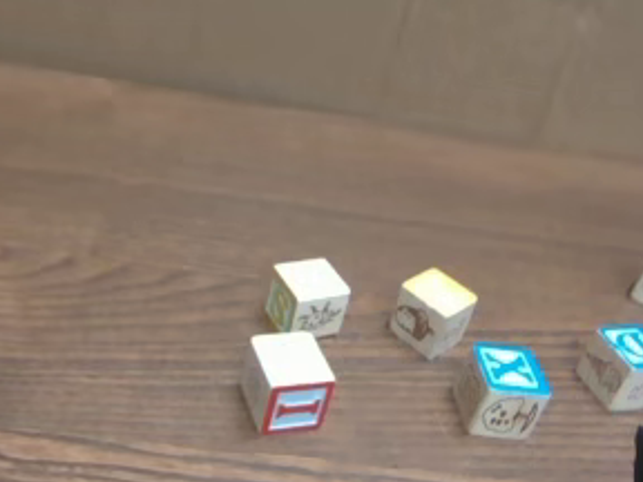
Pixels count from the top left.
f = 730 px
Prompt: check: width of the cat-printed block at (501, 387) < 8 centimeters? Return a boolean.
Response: true

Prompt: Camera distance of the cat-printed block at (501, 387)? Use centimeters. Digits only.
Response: 32.2

